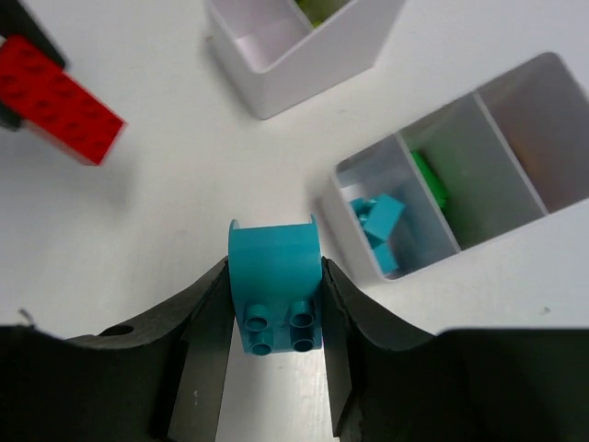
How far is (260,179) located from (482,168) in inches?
7.08

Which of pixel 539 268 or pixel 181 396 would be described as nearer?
pixel 181 396

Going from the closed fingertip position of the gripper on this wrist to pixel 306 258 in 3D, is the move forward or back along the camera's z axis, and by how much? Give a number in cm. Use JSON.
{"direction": "back", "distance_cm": 2.4}

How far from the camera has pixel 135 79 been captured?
342 mm

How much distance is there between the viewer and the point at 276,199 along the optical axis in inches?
12.77

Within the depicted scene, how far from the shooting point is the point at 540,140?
0.251 meters

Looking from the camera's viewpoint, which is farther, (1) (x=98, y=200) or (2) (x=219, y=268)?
(1) (x=98, y=200)

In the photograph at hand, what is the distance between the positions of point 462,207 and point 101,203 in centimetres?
30.2

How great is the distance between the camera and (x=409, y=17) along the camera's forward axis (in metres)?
0.388

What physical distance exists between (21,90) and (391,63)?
0.323 metres

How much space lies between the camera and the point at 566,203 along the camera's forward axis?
0.224 meters

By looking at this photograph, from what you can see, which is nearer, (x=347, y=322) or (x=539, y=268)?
(x=347, y=322)

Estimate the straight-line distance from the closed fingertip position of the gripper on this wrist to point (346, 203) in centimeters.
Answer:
11.8

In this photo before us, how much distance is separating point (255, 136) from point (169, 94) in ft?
0.302

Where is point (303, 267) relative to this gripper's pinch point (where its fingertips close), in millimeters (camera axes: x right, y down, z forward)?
(9, -2, -24)

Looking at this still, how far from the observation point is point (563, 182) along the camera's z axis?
24.1 cm

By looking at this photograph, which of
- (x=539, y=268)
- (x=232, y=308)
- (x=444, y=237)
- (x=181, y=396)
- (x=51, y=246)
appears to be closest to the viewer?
(x=181, y=396)

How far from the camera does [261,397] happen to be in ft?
0.929

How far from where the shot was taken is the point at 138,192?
0.315 metres

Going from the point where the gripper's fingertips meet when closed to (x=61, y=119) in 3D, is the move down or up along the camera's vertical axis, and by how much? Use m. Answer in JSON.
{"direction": "up", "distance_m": 0.071}

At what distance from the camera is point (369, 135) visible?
1.141ft

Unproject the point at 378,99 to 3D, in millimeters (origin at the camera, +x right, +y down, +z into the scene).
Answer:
(84, -126, 359)

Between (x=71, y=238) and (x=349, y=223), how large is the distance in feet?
0.758

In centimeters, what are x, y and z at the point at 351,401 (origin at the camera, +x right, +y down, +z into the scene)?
(1.1, 3.3, 6.8)

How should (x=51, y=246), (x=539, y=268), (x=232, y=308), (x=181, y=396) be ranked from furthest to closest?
(x=539, y=268)
(x=51, y=246)
(x=232, y=308)
(x=181, y=396)

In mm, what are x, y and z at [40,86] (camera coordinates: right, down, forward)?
(-124, -69, 174)

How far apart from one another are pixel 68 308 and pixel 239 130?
210 mm
